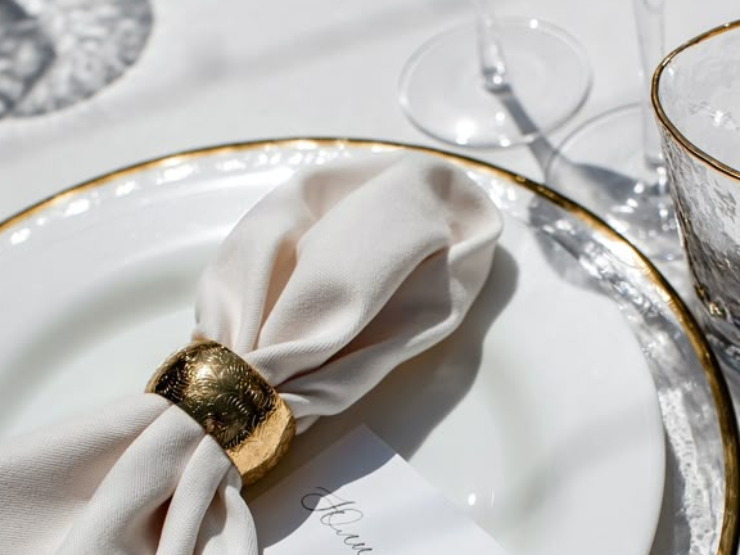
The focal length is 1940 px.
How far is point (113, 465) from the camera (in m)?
0.583
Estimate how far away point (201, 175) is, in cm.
69.2
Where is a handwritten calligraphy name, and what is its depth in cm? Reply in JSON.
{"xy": [364, 551], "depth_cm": 58.6}
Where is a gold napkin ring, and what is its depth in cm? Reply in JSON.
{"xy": [228, 405], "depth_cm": 58.7}
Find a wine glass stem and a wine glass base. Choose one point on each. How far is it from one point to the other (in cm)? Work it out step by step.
Wine glass stem: at (649, 25), depth ≈ 66.0 cm
Wine glass base: at (501, 109), depth ≈ 74.3 cm
Offset across the image ≈ 4.8 cm
Depth offset = 74.3 - 66.0 = 8.3 cm
Total distance = sqrt(offset across the image^2 + depth offset^2) = sqrt(4.8^2 + 8.3^2) = 9.6 cm
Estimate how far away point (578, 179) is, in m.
0.713
